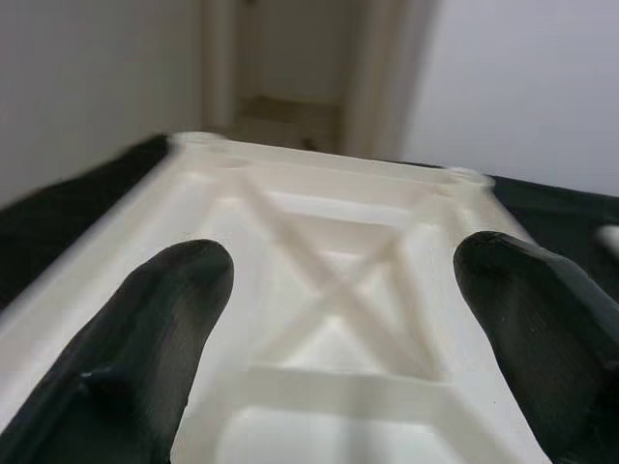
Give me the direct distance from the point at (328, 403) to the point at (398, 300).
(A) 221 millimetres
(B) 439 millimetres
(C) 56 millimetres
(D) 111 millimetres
(D) 111 millimetres
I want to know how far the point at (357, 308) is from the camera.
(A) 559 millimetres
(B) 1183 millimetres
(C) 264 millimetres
(C) 264 millimetres
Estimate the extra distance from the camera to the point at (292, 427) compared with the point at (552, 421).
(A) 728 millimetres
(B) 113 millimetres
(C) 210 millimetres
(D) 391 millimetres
(B) 113 millimetres
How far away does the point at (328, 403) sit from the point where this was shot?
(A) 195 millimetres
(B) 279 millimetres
(A) 195 millimetres
